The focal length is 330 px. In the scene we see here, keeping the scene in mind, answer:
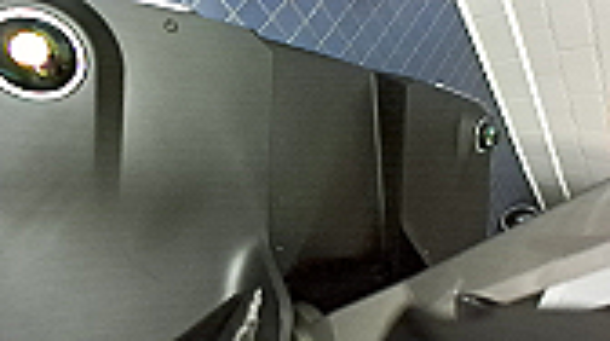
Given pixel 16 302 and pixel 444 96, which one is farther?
pixel 444 96

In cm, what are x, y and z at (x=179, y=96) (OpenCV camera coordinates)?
(-9.7, -6.7, 26.3)

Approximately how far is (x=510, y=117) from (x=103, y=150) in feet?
4.104

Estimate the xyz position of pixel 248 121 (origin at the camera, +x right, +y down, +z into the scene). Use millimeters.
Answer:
(-47, -53, 298)

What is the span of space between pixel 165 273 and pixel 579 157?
134.3 centimetres

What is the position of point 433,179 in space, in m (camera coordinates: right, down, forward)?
(0.184, 0.000, 0.447)

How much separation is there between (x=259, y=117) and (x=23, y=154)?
6.89 inches

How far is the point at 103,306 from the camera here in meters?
0.233

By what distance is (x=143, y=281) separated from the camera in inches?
9.76

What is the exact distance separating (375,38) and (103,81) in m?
0.621

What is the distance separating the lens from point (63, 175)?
21.9cm

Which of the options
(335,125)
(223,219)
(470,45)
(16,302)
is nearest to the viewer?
(16,302)

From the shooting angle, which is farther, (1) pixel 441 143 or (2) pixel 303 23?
(2) pixel 303 23

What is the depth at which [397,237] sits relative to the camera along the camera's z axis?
41.8cm

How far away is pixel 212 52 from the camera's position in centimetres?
27.9

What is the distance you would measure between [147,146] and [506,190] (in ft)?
4.311

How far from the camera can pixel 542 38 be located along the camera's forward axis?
2.763 ft

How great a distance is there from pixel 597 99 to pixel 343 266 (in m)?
0.967

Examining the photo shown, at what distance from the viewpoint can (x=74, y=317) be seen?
22.3cm

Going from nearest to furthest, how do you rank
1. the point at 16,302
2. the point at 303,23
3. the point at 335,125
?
the point at 16,302 → the point at 335,125 → the point at 303,23

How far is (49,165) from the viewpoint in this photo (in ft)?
0.704

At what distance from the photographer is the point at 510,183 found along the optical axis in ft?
3.995

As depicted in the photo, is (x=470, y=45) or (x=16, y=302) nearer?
(x=16, y=302)
